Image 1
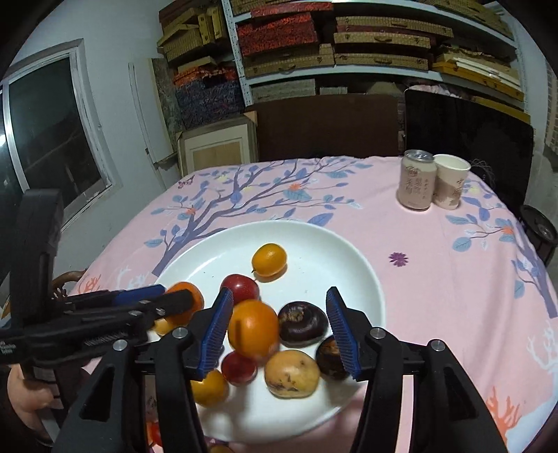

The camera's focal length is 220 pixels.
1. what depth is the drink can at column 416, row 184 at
283 millimeters
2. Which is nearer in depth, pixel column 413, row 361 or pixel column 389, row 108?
pixel column 413, row 361
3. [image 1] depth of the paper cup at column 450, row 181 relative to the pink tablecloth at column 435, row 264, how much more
42 millimeters
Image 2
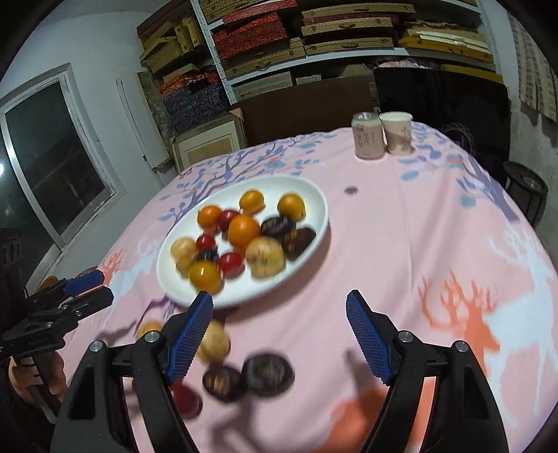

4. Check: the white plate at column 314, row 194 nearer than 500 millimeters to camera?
yep
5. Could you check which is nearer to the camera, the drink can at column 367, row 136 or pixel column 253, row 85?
the drink can at column 367, row 136
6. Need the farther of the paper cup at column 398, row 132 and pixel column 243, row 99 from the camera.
pixel column 243, row 99
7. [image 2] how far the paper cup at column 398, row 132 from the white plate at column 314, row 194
247 millimeters
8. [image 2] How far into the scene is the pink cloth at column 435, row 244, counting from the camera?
189 millimeters
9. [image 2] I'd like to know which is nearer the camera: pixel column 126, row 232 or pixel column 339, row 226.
pixel column 339, row 226
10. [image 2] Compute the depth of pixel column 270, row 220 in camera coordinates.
272 millimeters
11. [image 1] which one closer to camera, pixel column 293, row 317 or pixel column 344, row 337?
pixel column 344, row 337
